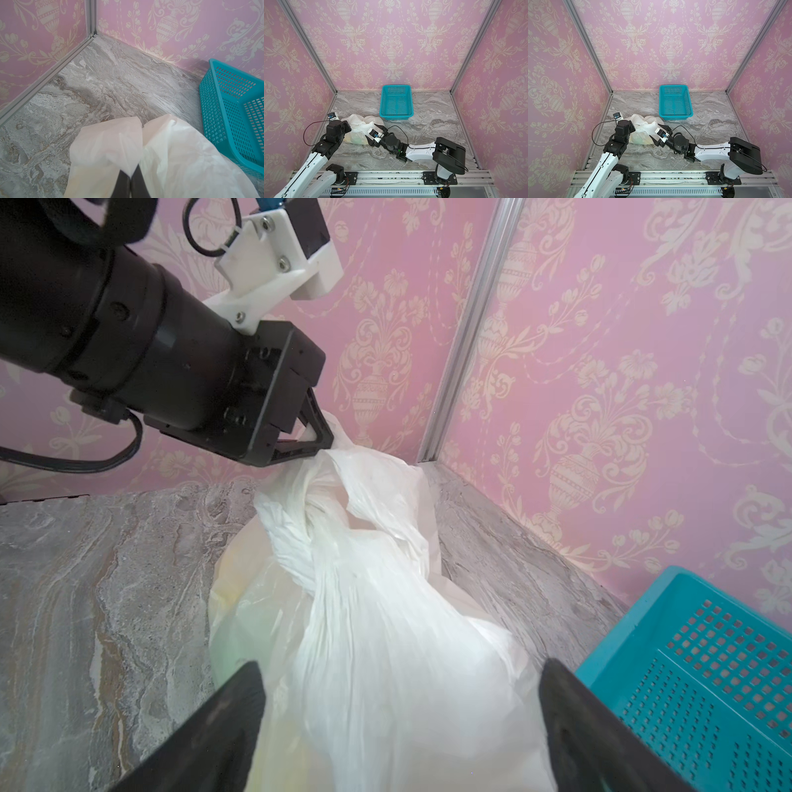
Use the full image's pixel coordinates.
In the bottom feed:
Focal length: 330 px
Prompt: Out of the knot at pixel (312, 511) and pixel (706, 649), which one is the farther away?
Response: pixel (706, 649)

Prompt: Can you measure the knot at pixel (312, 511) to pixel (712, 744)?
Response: about 0.484 m

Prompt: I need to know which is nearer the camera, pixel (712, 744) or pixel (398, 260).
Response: pixel (712, 744)

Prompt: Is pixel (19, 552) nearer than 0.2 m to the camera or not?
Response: no

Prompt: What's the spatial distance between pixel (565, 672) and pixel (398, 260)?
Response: about 0.624 m

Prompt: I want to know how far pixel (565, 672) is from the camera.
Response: about 0.085 m

